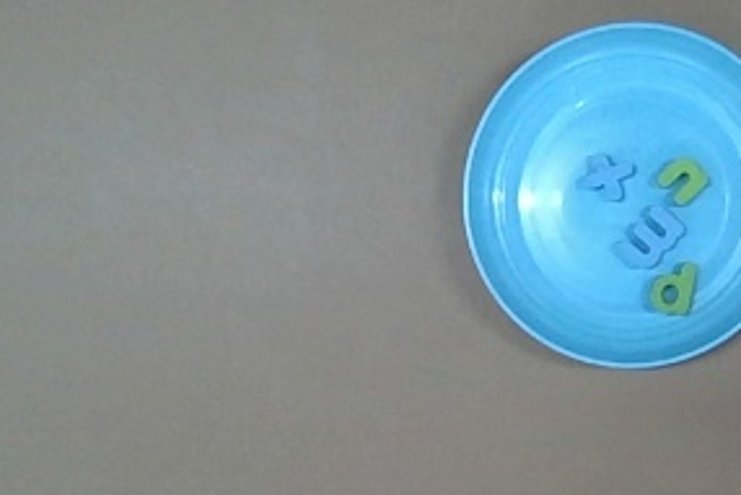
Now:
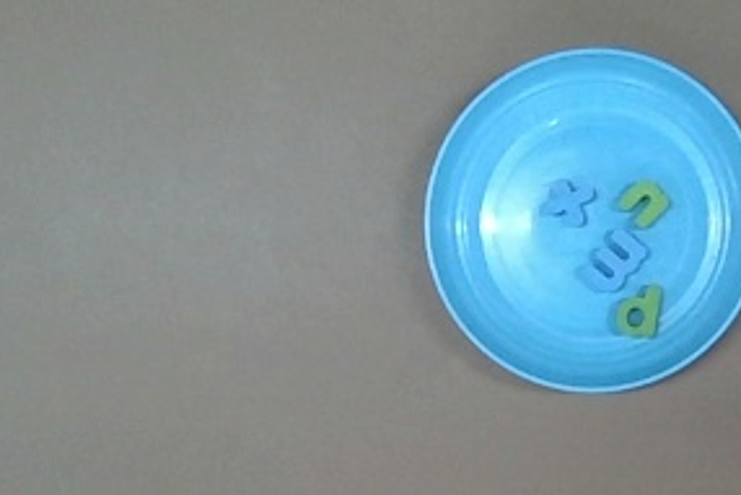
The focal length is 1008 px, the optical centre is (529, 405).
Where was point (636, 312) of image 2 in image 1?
[670, 289]
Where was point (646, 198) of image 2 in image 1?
[685, 175]
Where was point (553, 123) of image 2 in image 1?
[594, 96]
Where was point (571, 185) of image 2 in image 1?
[610, 159]
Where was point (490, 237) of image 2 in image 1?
[528, 209]
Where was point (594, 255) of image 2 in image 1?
[631, 230]
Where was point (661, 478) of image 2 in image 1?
[689, 456]
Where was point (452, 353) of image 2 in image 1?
[484, 324]
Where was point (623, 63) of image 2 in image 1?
[667, 38]
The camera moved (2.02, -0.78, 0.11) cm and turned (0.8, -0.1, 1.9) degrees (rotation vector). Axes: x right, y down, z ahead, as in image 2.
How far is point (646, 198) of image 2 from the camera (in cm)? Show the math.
Match in image 1: (685, 175)
Lens distortion: small
Corrected for the turn = (685, 175) rotated by (-0.8, 0.1, -1.9) degrees = (679, 185)
Shift in x = 679 - 646 = 33 px
Pixels from centre = 679 - 529 = 150 px
Depth = (focal length × move right - pixels from centre × move ahead) / shift = (1008 × 2.02 - 150 × 0.11) / 33 = (2036.16 - 16.5) / 33 = 2019.66 / 33 = 61.2 cm
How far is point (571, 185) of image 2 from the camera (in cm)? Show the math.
Match in image 1: (610, 159)
Lens distortion: small
Corrected for the turn = (610, 159) rotated by (-0.8, 0.1, -1.9) degrees = (604, 171)
Shift in x = 604 - 571 = 33 px
Pixels from centre = 604 - 529 = 75 px
Depth = (focal length × move right - pixels from centre × move ahead) / shift = (1008 × 2.02 - 75 × 0.11) / 33 = (2036.16 - 8.25) / 33 = 2027.91 / 33 = 61.5 cm
